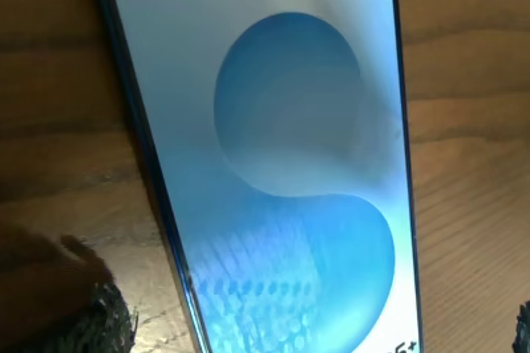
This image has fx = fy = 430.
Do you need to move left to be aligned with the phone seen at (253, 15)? Yes.
